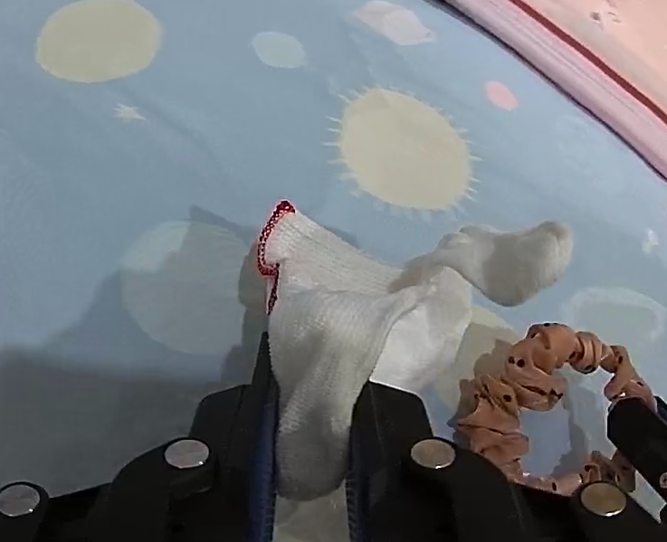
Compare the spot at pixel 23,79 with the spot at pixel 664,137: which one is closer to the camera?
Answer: spot at pixel 23,79
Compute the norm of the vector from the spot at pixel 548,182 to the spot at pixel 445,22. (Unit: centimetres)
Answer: 11
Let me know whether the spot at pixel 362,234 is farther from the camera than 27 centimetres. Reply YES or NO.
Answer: NO.
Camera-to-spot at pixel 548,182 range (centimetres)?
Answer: 25
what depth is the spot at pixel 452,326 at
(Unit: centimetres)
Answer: 13
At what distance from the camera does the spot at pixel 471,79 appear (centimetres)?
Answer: 26
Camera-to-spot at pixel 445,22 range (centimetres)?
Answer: 28
